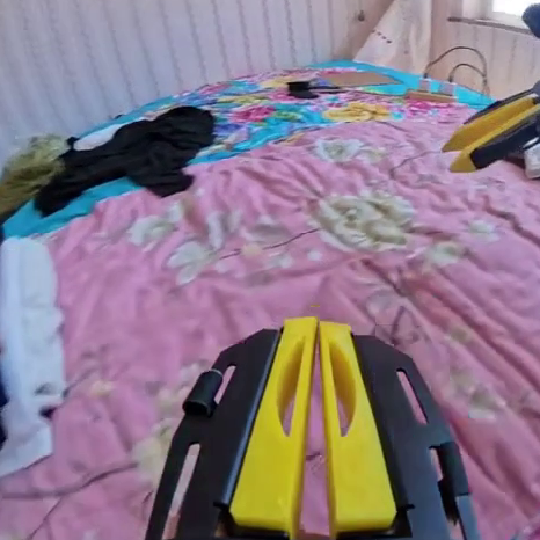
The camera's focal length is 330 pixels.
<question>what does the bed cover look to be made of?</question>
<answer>It looks like soft fabric.</answer>
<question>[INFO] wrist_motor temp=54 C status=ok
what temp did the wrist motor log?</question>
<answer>54 C</answer>
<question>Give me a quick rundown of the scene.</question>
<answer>The camera looks across a bed with a pink floral cover and a turquoise floral cloth beyond it. Clothes are lying along the left side, and some items sit near the far end by the wall. Yellow and black gripper jaws are in the foreground, with another similar one at the right edge.</answer>
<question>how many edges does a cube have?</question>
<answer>12 edges</answer>
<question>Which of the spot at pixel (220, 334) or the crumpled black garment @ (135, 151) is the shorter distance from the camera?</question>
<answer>The spot at pixel (220, 334)</answer>
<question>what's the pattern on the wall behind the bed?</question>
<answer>It has vertical stripes.</answer>
